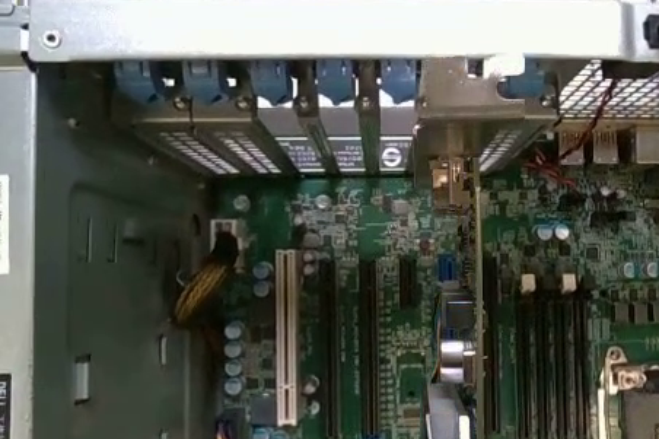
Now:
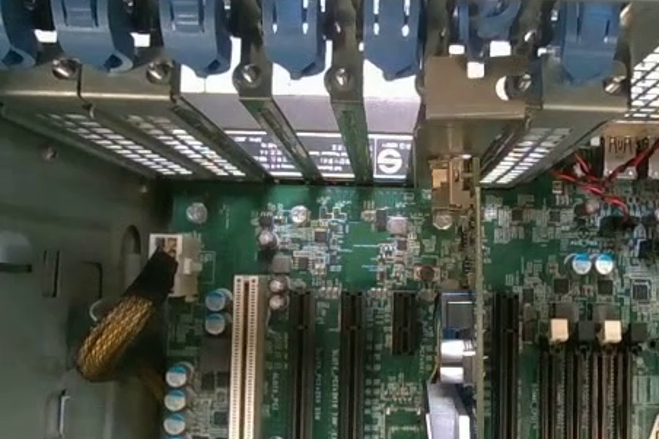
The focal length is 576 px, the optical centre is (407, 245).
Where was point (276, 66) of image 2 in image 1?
[321, 96]
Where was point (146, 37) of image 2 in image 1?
[233, 80]
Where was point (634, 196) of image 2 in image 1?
[585, 177]
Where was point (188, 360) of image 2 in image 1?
[240, 319]
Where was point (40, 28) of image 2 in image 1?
[166, 77]
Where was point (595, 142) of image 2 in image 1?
[550, 136]
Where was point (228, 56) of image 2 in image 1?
[291, 91]
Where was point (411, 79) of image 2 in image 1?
[412, 101]
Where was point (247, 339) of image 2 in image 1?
[287, 298]
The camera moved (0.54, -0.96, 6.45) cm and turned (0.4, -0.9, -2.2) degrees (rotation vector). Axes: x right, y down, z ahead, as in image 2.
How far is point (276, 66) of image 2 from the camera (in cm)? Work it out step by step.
In image 1: (321, 96)
Lens distortion: small
Without the rotation = (321, 96) rotated by (-0.4, 0.9, 2.2) degrees = (336, 98)
Disparity in x = 336 - 276 = 60 px
Pixels from centre = 336 - 407 = -71 px
Depth = (focal length × move right - pixels from centre × move ahead) / disparity = (576 × 0.54 - (-71) × 6.45) / 60 = (311.04 - (-457.95)) / 60 = 768.99 / 60 = 12.8 cm
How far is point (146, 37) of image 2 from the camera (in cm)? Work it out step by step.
In image 1: (233, 80)
Lens distortion: small
Without the rotation = (233, 80) rotated by (-0.4, 0.9, 2.2) degrees = (249, 79)
Disparity in x = 249 - 146 = 103 px
Pixels from centre = 249 - 407 = -158 px
Depth = (focal length × move right - pixels from centre × move ahead) / disparity = (576 × 0.54 - (-158) × 6.45) / 103 = (311.04 - (-1019.1)) / 103 = 1330.14 / 103 = 12.9 cm
